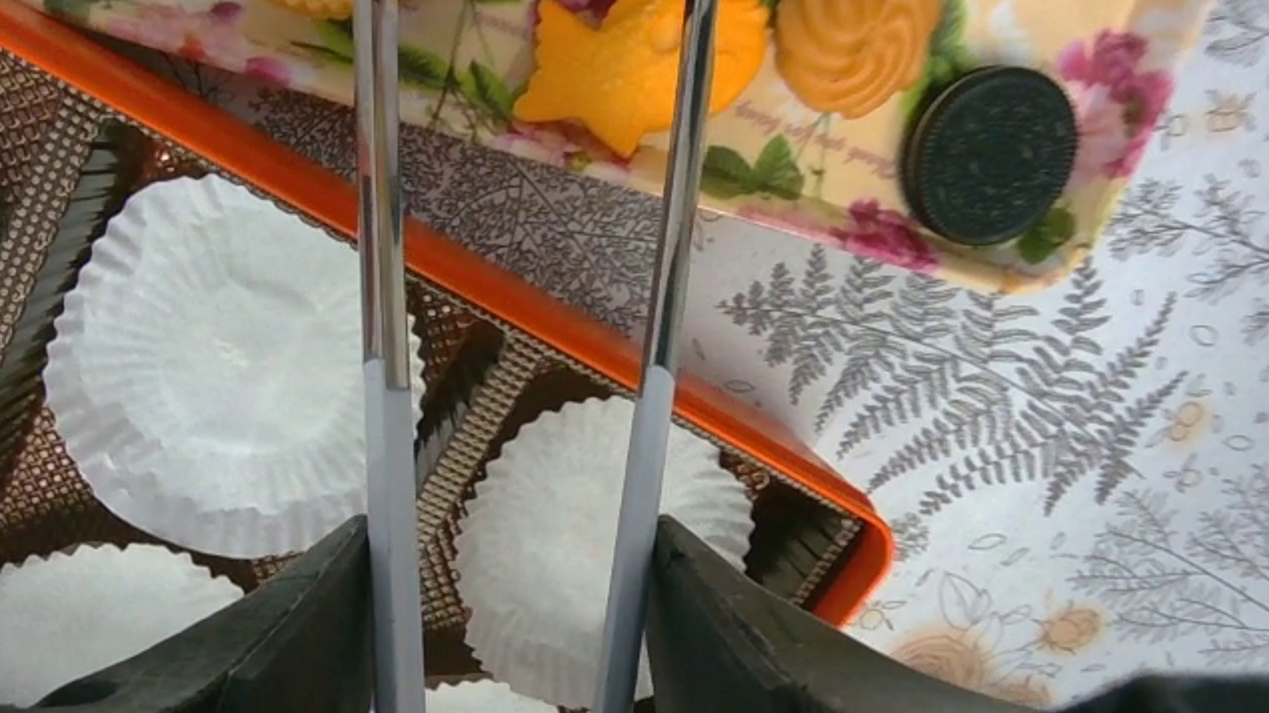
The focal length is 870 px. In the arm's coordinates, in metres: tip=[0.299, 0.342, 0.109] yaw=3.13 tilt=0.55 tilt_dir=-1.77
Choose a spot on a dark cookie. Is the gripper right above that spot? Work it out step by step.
Dark cookie: at (992, 140)
Where the gripper would land: (486, 423)
Offset right in the image ≈ 0.137 m
Offset up in the image ≈ 0.062 m
Image right, in the arm's axes = (cos(yaw), sin(yaw)) = (cos(3.13), sin(3.13)) = (-1.000, 0.012)
Image up, in the arm's axes = (-sin(yaw), cos(yaw)) = (-0.012, -1.000)
Move = offset right × image right + offset up × image up = 0.137 × (-1.000, 0.012) + 0.062 × (-0.012, -1.000) = (-0.138, -0.060) m
Target = tip + move = (0.299, 0.342) + (-0.138, -0.060) = (0.161, 0.282) m
Length of the move = √((-0.138)² + (-0.060)²) = 0.150 m
Lined up (within 0.02 m)? 0.150 ≥ 0.02, so no
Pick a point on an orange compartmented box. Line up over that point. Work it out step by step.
Orange compartmented box: at (86, 130)
Where the gripper would land: (486, 423)
Offset right in the image ≈ -0.080 m
Offset up in the image ≈ 0.066 m
Image right, in the arm's axes = (cos(yaw), sin(yaw)) = (cos(3.13), sin(3.13)) = (-1.000, 0.012)
Image up, in the arm's axes = (-sin(yaw), cos(yaw)) = (-0.012, -1.000)
Move = offset right × image right + offset up × image up = -0.080 × (-1.000, 0.012) + 0.066 × (-0.012, -1.000) = (0.079, -0.067) m
Target = tip + move = (0.299, 0.342) + (0.079, -0.067) = (0.378, 0.275) m
Length of the move = √(0.079² + (-0.067)²) = 0.104 m
Lined up to begin with (within 0.02 m)? 0.104 ≥ 0.02, so no
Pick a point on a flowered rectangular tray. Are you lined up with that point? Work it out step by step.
Flowered rectangular tray: at (1082, 6)
Where the gripper would land: (486, 423)
Offset right in the image ≈ 0.165 m
Offset up in the image ≈ 0.096 m
Image right, in the arm's axes = (cos(yaw), sin(yaw)) = (cos(3.13), sin(3.13)) = (-1.000, 0.012)
Image up, in the arm's axes = (-sin(yaw), cos(yaw)) = (-0.012, -1.000)
Move = offset right × image right + offset up × image up = 0.165 × (-1.000, 0.012) + 0.096 × (-0.012, -1.000) = (-0.166, -0.094) m
Target = tip + move = (0.299, 0.342) + (-0.166, -0.094) = (0.133, 0.248) m
Length of the move = √((-0.166)² + (-0.094)²) = 0.191 m
Lined up (within 0.02 m)? 0.191 ≥ 0.02, so no
